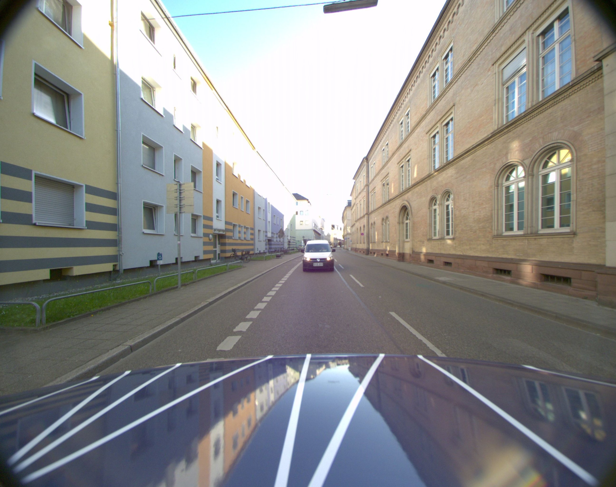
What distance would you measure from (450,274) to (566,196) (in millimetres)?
5741

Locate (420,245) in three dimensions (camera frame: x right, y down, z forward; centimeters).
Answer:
(783, -5, 1522)

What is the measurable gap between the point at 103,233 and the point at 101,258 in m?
0.83

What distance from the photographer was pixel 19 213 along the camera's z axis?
520 cm

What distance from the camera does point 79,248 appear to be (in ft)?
21.6

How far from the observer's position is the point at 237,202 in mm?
19393

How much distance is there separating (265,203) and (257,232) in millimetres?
5101

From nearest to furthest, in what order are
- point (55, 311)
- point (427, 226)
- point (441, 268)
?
point (55, 311)
point (441, 268)
point (427, 226)

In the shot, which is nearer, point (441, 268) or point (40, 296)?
point (40, 296)

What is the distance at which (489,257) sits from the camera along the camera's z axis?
901cm

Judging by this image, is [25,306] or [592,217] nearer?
[25,306]

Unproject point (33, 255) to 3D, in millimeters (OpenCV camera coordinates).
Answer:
(-6964, 253, 5471)

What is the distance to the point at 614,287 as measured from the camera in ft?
15.9

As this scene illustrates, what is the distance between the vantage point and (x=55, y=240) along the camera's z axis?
5.96 meters

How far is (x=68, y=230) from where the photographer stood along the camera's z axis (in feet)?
21.4

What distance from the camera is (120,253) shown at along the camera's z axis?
26.0 ft

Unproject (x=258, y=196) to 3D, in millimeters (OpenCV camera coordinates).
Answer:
(-5987, -5811, 25376)

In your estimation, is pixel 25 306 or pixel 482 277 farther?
pixel 482 277

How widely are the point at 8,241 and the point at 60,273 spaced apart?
1387 mm

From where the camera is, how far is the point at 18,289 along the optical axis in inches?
205

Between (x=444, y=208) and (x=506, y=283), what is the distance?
19.0 ft

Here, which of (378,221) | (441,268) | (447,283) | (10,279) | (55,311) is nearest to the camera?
(55,311)

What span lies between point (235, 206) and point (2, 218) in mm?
14777
